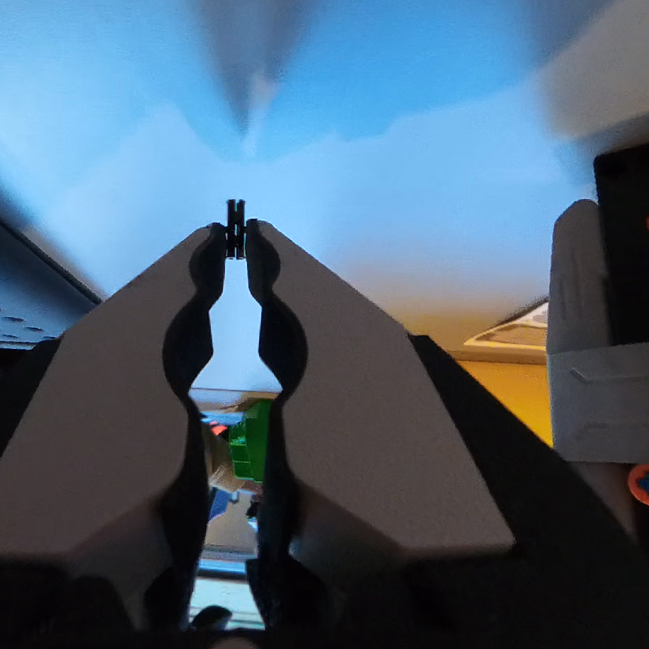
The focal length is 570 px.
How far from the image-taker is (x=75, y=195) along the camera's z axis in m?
0.170

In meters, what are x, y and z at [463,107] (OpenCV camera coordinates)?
(0.030, -0.049, 0.129)

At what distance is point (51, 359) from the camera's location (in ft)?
0.286

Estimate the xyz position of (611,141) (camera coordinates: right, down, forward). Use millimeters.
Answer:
(66, -44, 143)

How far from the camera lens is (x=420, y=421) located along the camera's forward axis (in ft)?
0.277

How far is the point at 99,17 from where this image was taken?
0.098 metres

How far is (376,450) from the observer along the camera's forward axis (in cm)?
7.9

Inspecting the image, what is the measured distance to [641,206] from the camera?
0.465ft

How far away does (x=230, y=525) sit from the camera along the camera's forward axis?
4843 mm

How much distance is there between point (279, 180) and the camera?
16.2cm

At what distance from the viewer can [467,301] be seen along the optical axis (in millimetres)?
277
